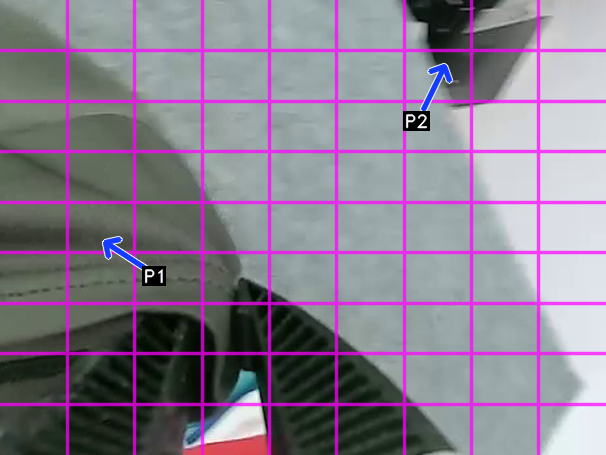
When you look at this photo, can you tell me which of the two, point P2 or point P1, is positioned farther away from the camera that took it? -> point P2
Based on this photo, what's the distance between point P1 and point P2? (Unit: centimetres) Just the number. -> 128.2
